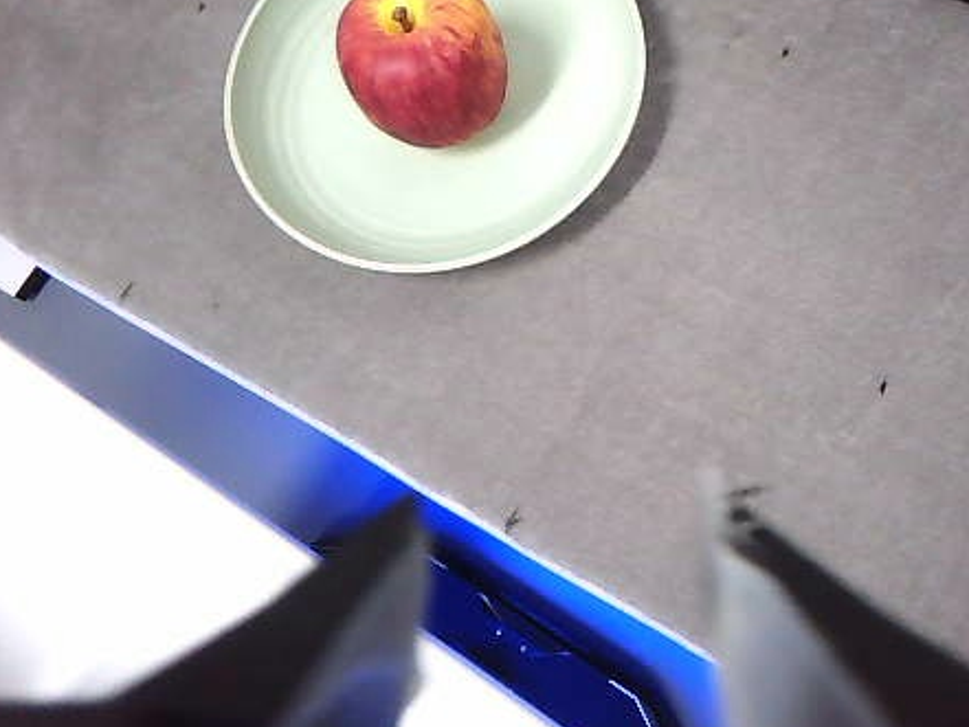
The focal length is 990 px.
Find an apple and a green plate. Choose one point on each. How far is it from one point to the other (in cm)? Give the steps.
Apple: pixel (418, 45), depth ~ 40.8 cm
Green plate: pixel (374, 200), depth ~ 46.2 cm
Difference across the image ~ 6.4 cm
Depth difference = 46.2 - 40.8 = 5.4 cm
Distance = sqrt(difference across the image**2 + depth difference**2) = sqrt(6.4**2 + 5.4**2) = 8.4 cm
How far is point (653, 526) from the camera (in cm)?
40.3
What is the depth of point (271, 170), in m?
0.462
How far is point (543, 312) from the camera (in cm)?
44.0
